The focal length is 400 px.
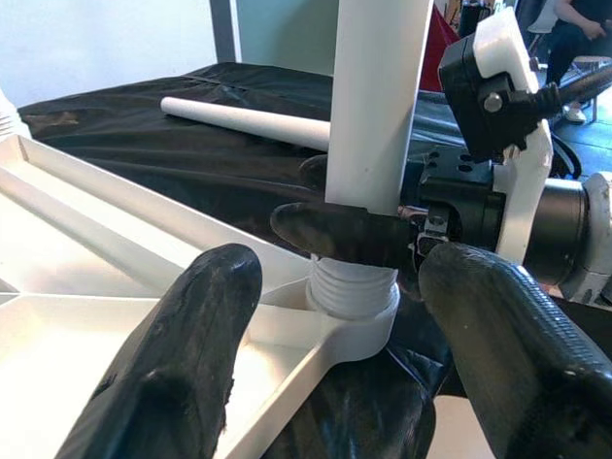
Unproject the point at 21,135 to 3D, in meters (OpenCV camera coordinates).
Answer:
(-0.290, -0.096, 0.403)

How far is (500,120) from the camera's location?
146 millimetres

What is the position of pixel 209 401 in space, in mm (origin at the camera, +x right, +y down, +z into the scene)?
(-16, 29, 67)

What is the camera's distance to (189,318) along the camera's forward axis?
0.066 m

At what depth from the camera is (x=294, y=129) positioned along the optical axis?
491mm

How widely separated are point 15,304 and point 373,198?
0.203 meters

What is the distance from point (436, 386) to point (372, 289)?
0.074 metres

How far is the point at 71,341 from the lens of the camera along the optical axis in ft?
0.749

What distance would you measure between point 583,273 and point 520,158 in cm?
5.8

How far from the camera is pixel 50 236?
0.318 m

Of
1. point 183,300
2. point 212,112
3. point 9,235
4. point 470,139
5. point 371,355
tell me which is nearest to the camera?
point 183,300

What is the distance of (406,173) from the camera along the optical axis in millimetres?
195

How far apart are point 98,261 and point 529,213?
0.923ft

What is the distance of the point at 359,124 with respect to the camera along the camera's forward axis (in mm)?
168

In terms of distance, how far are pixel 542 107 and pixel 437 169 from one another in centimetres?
5.0

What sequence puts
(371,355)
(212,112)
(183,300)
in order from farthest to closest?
(212,112) > (371,355) > (183,300)

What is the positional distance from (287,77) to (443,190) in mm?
677

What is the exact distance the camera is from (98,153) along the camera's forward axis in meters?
0.468

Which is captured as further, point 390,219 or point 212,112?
point 212,112

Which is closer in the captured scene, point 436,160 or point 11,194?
point 436,160

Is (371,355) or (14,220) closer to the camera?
(371,355)

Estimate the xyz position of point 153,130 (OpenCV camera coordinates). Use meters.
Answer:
(-0.208, -0.135, 0.537)

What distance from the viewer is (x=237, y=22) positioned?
1024mm
